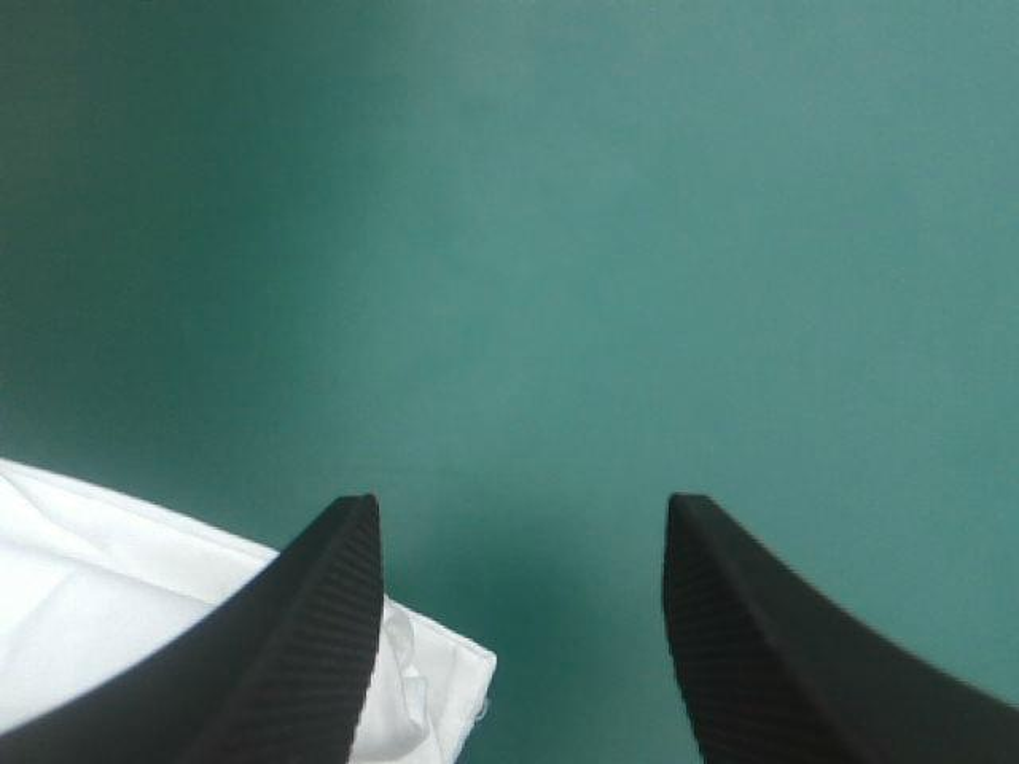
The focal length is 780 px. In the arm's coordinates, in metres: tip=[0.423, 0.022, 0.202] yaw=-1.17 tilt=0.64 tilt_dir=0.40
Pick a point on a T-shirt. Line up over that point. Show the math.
T-shirt: pixel (112, 591)
Spot straight below the gripper: (505, 562)
Gap right in the picture ≈ -0.113 m
Gap up in the picture ≈ -0.010 m
Picture right, in the arm's axes = (cos(yaw), sin(yaw)) = (cos(-1.17), sin(-1.17)) = (0.390, -0.921)
Picture up, in the arm's axes = (-sin(yaw), cos(yaw)) = (0.921, 0.390)
Move = gap right * picture right + gap up * picture up = -0.113 * (0.390, -0.921) + (-0.010) * (0.921, 0.390) = (-0.053, 0.100) m
Target = tip + move = (0.423, 0.022) + (-0.053, 0.100) = (0.370, 0.122) m
Distance to move = sqrt((-0.053)^2 + 0.100^2) = 0.113 m
Lined up to begin with (within 0.02 m)? 0.113 >= 0.02, so no
